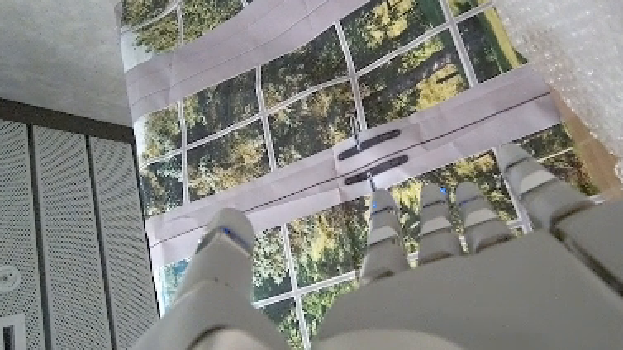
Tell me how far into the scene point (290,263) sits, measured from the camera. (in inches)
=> It's 26.7 in away.
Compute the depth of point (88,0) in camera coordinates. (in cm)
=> Roughly 119.4 cm from the viewpoint.
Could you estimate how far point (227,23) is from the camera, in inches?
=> Its depth is about 35.0 in.
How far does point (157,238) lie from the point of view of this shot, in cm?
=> It's about 80.3 cm away.
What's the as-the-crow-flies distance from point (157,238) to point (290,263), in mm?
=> 299 mm
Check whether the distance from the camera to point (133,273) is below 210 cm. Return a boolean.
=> True
